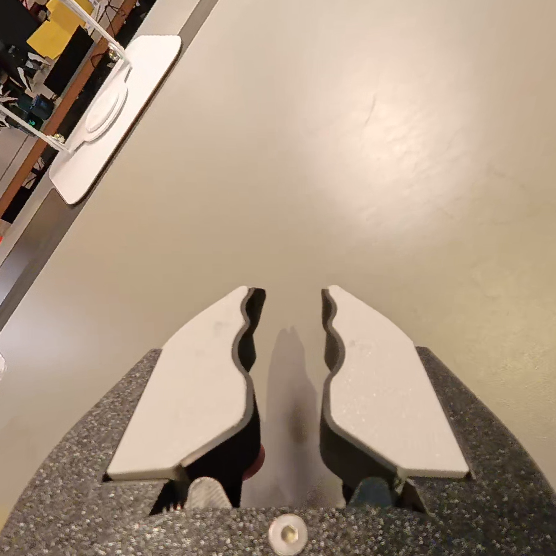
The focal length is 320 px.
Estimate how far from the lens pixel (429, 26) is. 19.8 centimetres
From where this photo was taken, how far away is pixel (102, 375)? 24.0 centimetres
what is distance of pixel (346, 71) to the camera 22.3 centimetres
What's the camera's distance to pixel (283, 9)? 30.0 centimetres
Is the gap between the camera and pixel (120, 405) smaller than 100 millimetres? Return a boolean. True
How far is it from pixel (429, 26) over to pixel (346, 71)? 5.0 centimetres
